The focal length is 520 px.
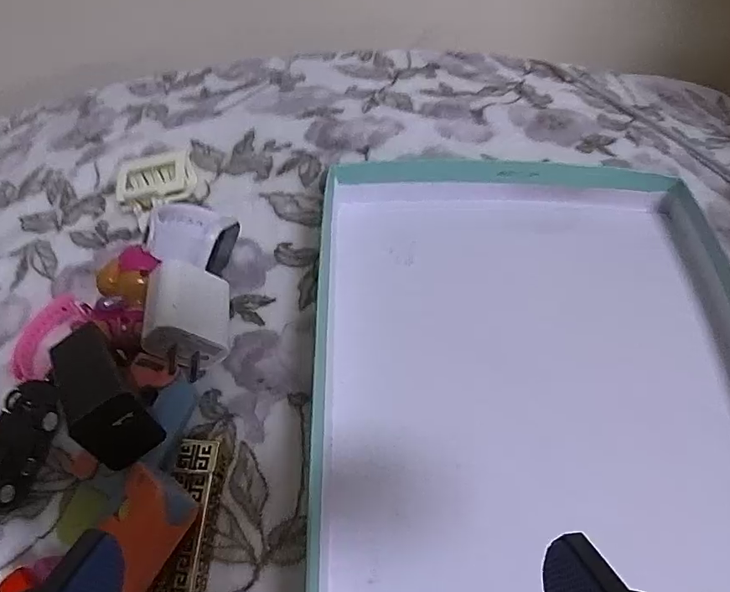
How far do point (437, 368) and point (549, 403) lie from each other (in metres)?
0.06

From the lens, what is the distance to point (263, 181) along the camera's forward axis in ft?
1.12

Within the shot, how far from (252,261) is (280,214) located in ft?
0.14

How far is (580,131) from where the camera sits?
0.37 m

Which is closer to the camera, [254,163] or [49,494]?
[49,494]

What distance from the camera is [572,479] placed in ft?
0.67

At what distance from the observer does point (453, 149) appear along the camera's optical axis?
354mm

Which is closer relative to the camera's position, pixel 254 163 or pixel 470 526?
pixel 470 526

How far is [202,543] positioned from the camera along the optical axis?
0.606ft

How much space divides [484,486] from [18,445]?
8.75 inches

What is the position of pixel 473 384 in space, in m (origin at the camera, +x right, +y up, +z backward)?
(0.051, -0.041, -0.236)

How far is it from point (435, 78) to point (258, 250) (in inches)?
9.57

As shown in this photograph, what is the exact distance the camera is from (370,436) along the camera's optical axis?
22.3 centimetres

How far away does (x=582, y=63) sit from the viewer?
0.46 metres

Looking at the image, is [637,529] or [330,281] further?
[330,281]

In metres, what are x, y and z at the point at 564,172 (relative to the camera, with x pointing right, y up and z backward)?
(0.123, 0.079, -0.298)

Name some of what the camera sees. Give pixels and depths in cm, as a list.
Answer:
- cream clip (157, 180): 32.4 cm
- gold patterned case (191, 526): 17.7 cm
- white plug adapter (186, 314): 23.2 cm

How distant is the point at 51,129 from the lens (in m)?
0.45
